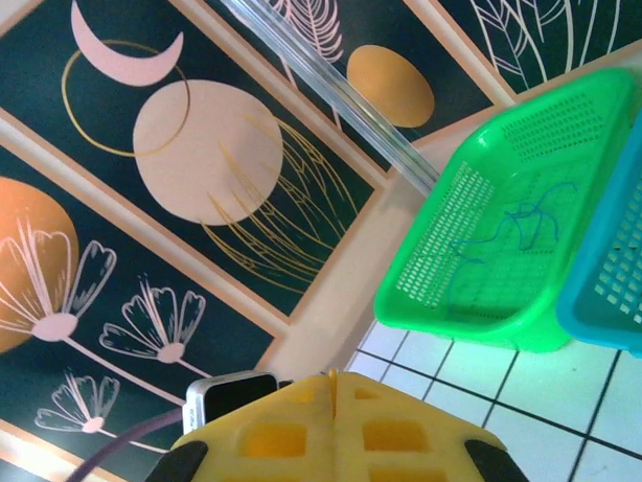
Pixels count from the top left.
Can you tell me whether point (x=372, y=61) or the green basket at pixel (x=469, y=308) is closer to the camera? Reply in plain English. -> Between point (x=372, y=61) and the green basket at pixel (x=469, y=308), the one more in the foreground is the green basket at pixel (x=469, y=308).
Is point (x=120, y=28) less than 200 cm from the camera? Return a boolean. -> true
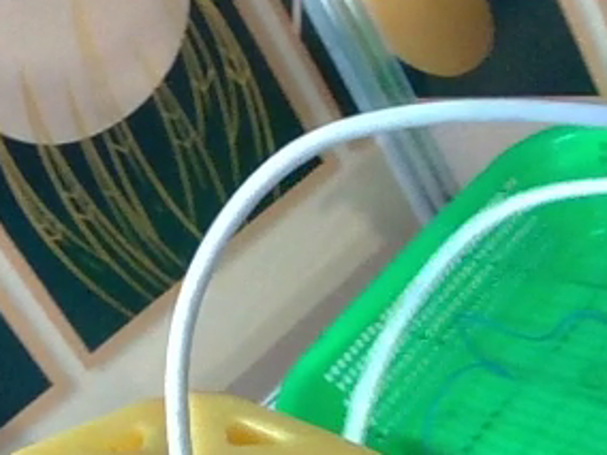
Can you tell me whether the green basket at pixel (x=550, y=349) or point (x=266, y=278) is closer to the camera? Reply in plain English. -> Between the green basket at pixel (x=550, y=349) and point (x=266, y=278), the one more in the foreground is the green basket at pixel (x=550, y=349).
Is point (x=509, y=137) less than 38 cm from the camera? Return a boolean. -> false
